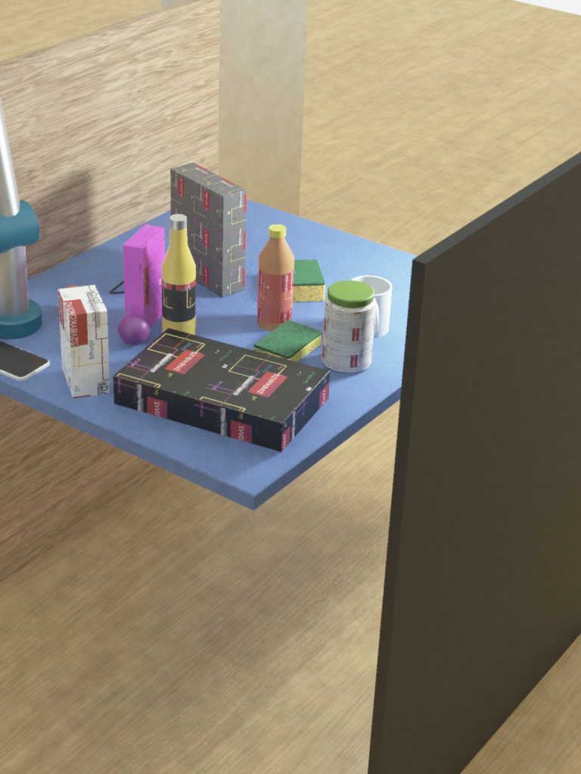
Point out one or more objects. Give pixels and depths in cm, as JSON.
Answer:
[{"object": "sponge", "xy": [290, 341], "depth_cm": 259.4}, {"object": "ball", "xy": [134, 329], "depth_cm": 257.9}]

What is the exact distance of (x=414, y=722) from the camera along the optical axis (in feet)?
7.755

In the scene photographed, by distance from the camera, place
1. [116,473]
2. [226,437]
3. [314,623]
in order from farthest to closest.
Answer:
[116,473] > [314,623] > [226,437]

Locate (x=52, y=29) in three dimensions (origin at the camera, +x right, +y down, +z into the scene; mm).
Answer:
(-1022, -1535, 6265)

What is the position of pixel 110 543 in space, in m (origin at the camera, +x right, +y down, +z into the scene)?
(-0.396, 0.343, 3.198)

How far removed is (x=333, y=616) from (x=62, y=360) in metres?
0.870

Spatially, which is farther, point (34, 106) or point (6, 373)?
point (34, 106)

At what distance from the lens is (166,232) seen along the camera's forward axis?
3.024m

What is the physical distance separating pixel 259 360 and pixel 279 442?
20.2cm

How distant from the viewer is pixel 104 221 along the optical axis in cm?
295.0

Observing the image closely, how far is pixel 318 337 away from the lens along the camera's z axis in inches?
103.30

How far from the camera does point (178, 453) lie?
7.622 ft

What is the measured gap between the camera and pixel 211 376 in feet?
7.942

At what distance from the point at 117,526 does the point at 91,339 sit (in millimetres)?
932

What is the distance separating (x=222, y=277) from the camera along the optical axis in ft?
9.051

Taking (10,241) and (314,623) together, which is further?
(314,623)

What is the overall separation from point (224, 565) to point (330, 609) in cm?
26.5

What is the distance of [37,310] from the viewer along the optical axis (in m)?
2.641
